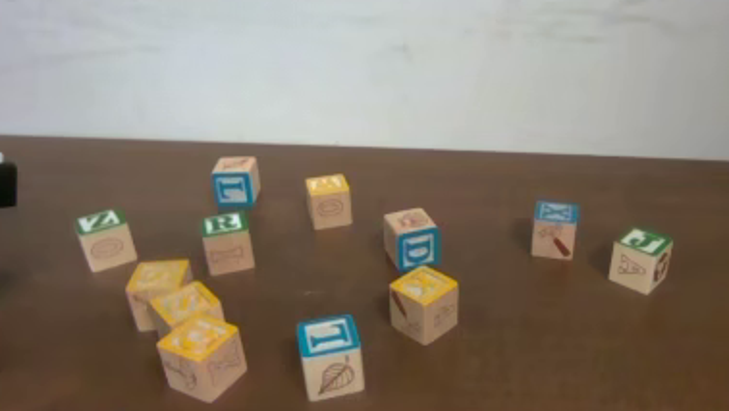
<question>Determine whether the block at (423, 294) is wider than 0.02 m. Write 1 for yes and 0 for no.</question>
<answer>1</answer>
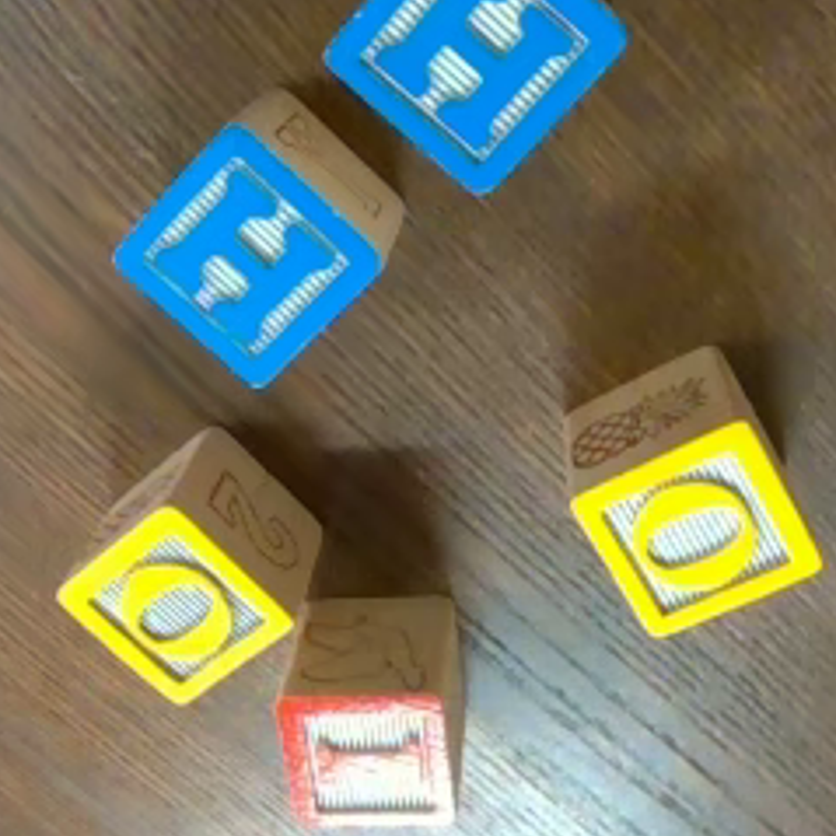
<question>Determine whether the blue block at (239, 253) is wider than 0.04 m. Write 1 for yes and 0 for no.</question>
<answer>0</answer>
